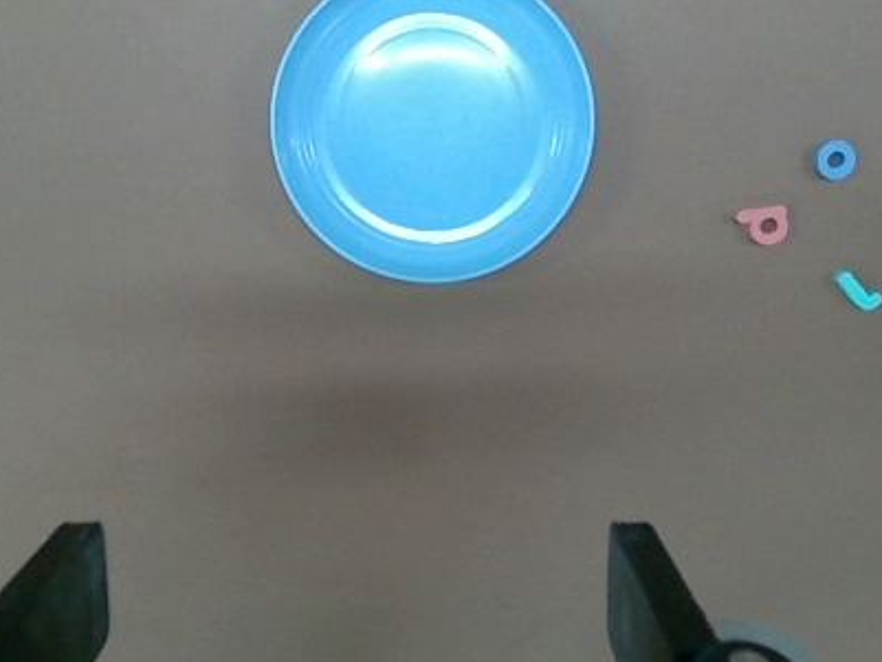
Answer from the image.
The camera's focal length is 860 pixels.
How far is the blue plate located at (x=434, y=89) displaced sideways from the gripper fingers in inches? right by 0.9 inches
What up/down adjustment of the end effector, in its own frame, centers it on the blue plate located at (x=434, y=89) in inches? up by 4.3 inches
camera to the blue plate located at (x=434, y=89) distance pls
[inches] 21.1 inches
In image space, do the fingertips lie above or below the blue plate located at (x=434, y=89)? below
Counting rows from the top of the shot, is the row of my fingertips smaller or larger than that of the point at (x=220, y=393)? larger
